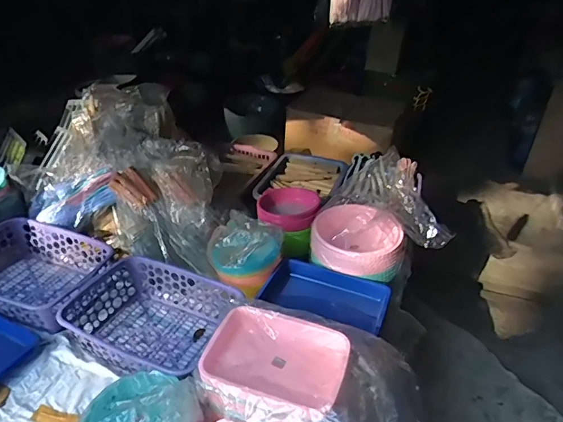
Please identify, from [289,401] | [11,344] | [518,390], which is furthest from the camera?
[518,390]

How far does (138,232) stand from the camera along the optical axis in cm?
143.8

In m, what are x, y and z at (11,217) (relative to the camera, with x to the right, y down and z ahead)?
(-0.912, 0.023, 1.472)

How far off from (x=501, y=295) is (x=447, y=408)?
0.810m

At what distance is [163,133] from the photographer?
1727mm

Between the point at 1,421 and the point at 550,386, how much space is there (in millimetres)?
1772

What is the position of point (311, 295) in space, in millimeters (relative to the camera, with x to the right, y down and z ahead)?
(90, 252, 1281)

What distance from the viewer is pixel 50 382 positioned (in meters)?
1.123

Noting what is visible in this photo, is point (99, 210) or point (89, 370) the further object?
point (99, 210)

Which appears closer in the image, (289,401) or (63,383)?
(289,401)

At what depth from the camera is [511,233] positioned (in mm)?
2470

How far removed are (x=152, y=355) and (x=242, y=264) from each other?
35.1cm

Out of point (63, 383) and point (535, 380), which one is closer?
point (63, 383)

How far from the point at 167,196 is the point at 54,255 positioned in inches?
17.62

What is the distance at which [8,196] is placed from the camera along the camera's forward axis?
1.482 m

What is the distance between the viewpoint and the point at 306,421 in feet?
2.756

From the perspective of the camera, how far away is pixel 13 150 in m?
1.725

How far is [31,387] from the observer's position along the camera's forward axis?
1.108m

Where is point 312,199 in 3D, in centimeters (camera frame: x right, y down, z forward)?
(11.2, -4.0, 153.2)

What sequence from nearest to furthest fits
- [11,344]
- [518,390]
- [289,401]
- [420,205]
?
[289,401]
[11,344]
[420,205]
[518,390]

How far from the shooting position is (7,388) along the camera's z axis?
1103 mm

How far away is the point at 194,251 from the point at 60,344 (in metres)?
0.452

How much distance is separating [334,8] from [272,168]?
909 mm
